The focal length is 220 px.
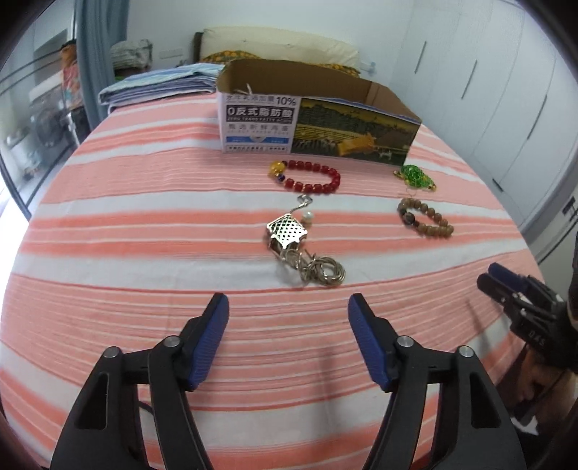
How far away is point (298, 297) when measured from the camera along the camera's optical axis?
0.156 m

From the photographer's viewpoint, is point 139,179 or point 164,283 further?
point 139,179

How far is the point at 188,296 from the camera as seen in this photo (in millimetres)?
142

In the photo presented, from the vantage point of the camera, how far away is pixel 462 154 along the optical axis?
150.0cm

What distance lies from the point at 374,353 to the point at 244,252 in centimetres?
12.4

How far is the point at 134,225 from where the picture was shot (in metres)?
0.169

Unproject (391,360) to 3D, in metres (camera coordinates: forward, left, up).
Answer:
(0.066, -0.038, -0.044)

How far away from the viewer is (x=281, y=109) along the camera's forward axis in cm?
21.9

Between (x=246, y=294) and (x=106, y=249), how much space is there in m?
0.133

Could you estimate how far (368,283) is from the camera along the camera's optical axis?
0.171 metres

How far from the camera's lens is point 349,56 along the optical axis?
176.1cm

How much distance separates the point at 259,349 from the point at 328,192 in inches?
6.70

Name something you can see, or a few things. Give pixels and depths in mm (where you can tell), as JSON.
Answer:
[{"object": "red bead bracelet", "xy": [307, 175]}, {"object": "brown wooden bead bracelet", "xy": [425, 217]}, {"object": "chain", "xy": [287, 231]}, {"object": "open cardboard box", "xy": [314, 123], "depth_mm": 239}]

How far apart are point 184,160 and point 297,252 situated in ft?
0.589

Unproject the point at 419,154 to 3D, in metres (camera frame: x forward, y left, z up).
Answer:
(0.363, -0.263, 0.167)

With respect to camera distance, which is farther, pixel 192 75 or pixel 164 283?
pixel 192 75

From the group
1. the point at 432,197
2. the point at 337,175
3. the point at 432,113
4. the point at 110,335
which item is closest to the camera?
the point at 110,335

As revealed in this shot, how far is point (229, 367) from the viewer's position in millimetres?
118
